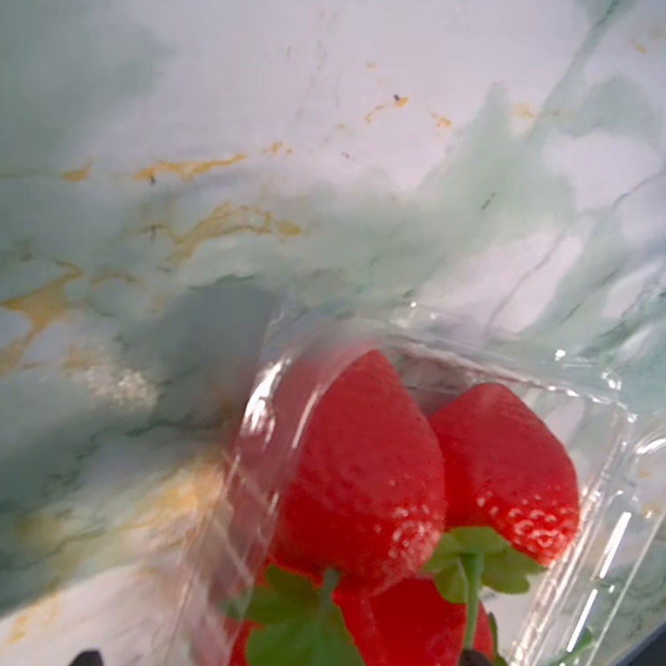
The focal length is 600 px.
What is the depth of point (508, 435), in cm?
13.4
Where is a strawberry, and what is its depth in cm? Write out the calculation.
Location: (363, 503)
Edges: (300, 451), (445, 495)
Size in the image = √((445 - 300)² + (495 - 451)²) = 152 px
True size ≈ 3.0 cm
Depth = focal length × true size / size in the image = 600 × 3.0 / 152 = 11.8 cm
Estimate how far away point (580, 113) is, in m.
0.144
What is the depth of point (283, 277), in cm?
11.3
